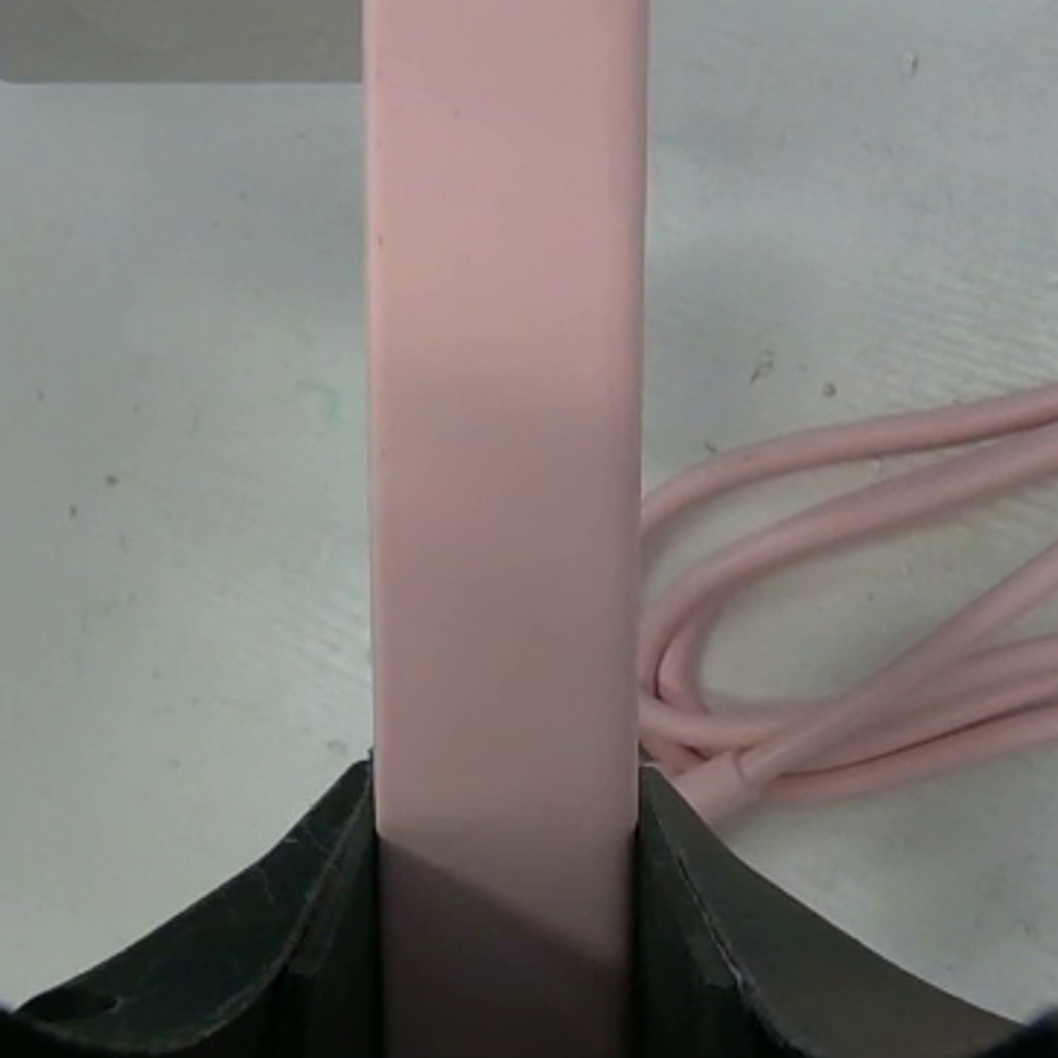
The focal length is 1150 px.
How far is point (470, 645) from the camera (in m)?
0.112
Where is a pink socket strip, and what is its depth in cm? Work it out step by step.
Location: (508, 45)
Endpoints: (374, 635), (631, 635)
Apparent size = 631 - 374 = 257 px
Real size: about 2.5 cm
Depth = focal length * real size / apparent size = 1150 * 2.5 / 257 = 11.2 cm
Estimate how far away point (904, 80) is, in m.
0.229
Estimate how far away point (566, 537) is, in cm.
11.1
